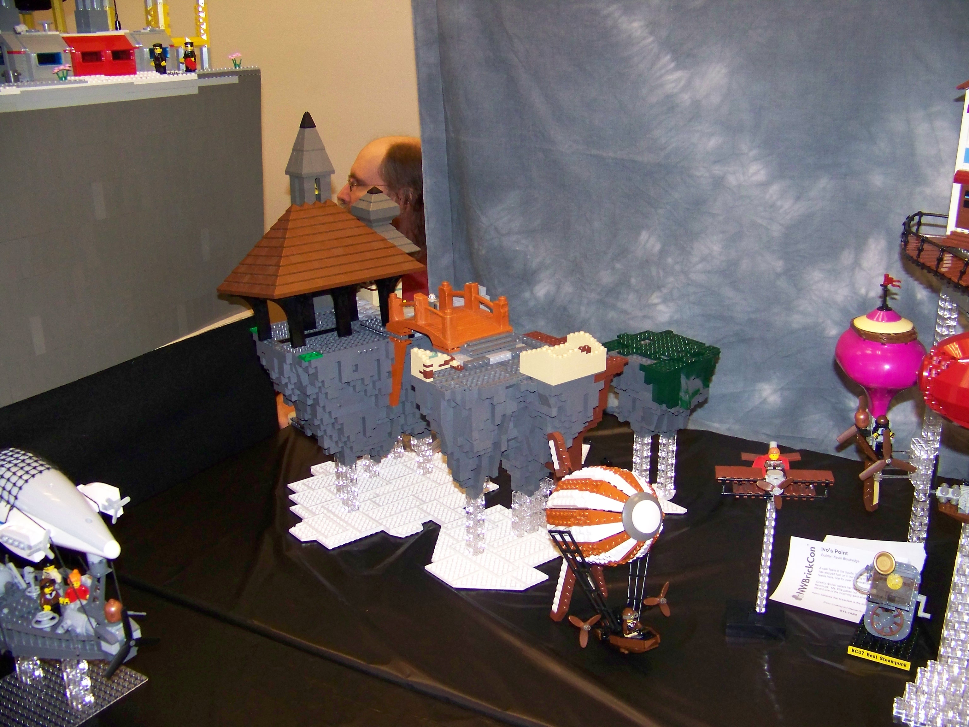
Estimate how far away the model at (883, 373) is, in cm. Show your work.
Edges: (888, 275), (867, 510)
Real span: about 25.7 cm
Span in the image = sqrt((888 - 867)^2 + (510 - 275)^2) = 236 px
Focal length: about 1010 px
Depth = focal length * real span / span in the image = 1010 * 25.7 / 236 = 110.0 cm
